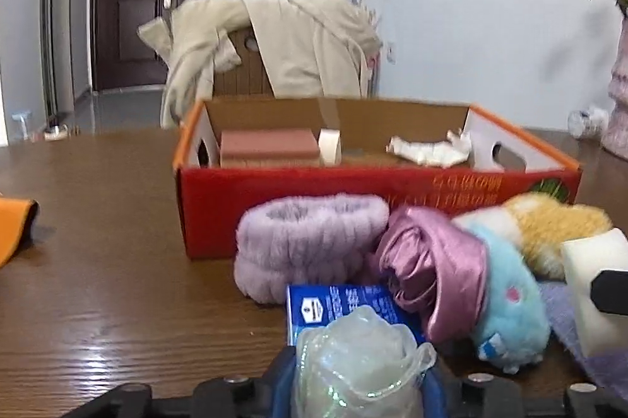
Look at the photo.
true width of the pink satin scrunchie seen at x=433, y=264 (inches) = 2.4
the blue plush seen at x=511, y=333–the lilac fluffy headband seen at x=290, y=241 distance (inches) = 5.1
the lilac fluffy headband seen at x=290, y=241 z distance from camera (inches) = 10.3
